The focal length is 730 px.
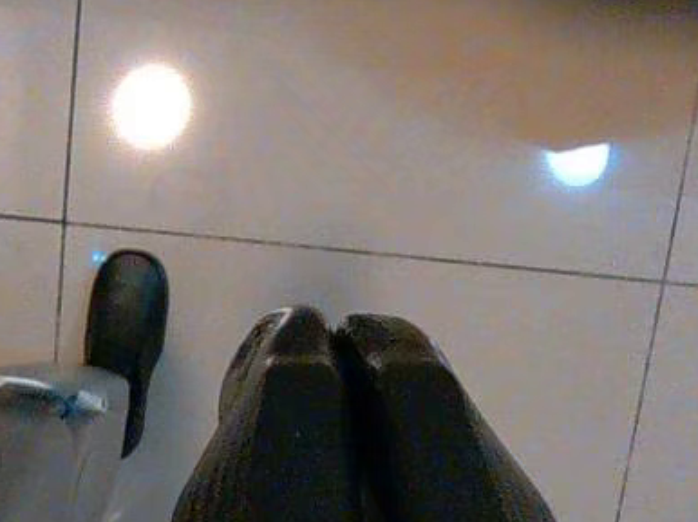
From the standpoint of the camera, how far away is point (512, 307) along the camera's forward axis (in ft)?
2.31

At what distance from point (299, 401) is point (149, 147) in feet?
1.93

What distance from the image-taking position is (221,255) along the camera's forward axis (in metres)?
0.65

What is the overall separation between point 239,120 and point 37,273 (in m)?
0.22

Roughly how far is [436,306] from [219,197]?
0.22 meters

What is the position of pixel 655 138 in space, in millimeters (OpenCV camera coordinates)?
(280, -112, 708)

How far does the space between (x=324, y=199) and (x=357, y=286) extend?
0.277 ft

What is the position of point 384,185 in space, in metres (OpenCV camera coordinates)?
(0.030, -0.066, 0.665)

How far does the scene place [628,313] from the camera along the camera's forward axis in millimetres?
730

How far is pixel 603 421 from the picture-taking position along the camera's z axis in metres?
0.74

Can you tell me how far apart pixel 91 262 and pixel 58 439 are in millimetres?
367

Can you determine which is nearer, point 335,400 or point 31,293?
point 335,400

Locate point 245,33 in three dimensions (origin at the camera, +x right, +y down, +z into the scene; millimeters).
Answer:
(-89, -193, 625)

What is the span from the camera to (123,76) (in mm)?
613

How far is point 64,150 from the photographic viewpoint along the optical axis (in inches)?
24.08

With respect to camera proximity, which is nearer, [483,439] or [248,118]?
[483,439]

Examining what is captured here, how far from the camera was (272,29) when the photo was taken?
24.73 inches

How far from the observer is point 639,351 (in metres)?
0.74

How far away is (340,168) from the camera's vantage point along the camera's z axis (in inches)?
25.82

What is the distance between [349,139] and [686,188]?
0.32 meters

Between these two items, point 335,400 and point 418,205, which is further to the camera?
point 418,205
